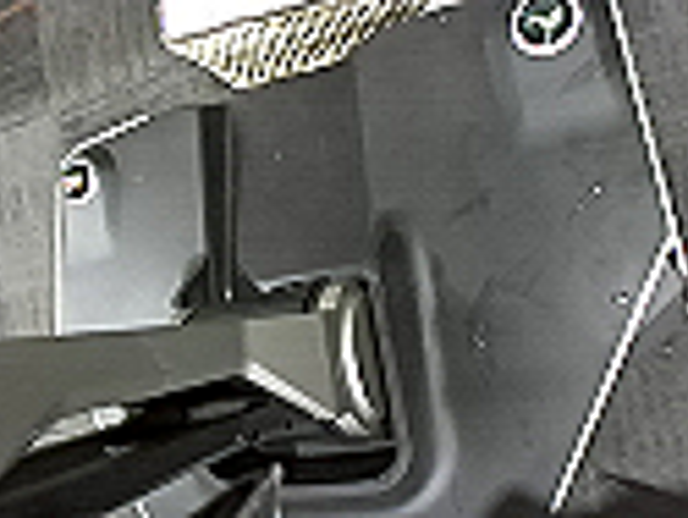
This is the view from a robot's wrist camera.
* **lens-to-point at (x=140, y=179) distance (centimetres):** 56.5
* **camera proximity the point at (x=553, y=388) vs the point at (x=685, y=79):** point at (x=553, y=388)
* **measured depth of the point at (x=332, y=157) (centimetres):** 50.4
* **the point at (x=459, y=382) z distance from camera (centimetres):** 39.0
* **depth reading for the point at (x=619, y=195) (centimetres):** 35.9
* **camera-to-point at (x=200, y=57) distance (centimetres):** 71.8
